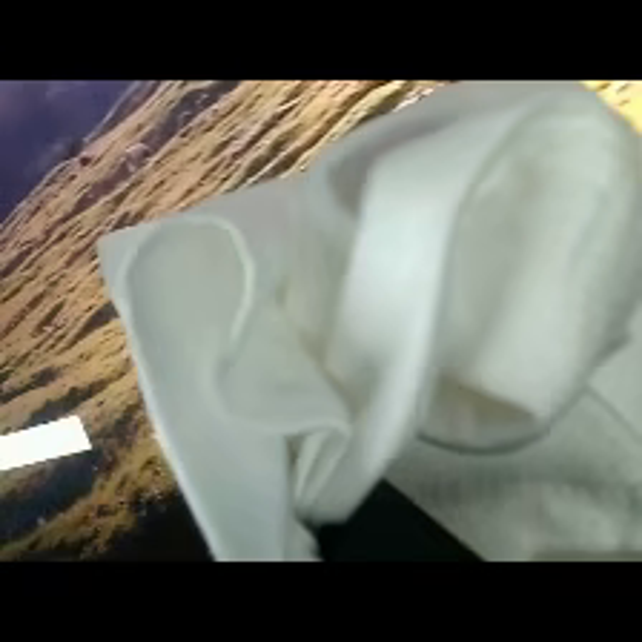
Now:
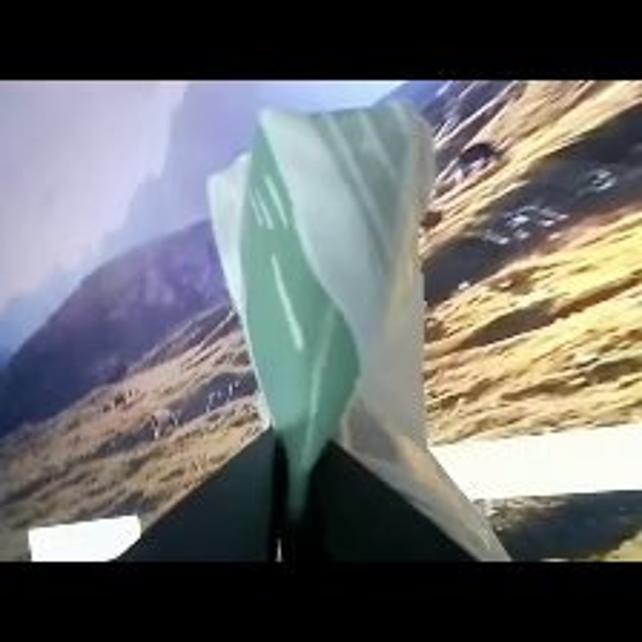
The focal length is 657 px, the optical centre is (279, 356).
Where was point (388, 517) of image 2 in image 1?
on the gripper
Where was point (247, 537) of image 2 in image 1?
on the gripper
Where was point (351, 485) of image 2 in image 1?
on the gripper
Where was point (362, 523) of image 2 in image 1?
on the gripper
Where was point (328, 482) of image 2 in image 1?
on the gripper
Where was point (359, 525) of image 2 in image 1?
on the gripper
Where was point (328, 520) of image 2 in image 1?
on the gripper
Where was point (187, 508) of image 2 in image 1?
on the gripper
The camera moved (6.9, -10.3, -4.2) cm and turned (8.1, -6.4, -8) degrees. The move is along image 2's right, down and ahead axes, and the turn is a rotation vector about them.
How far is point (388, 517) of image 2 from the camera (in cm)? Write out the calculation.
Same point in image 1: it moves with the camera, so can't triangulate
Estimated depth ≈ 11.1 cm
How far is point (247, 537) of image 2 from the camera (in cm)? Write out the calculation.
Same point in image 1: it moves with the camera, so can't triangulate
Estimated depth ≈ 10.3 cm
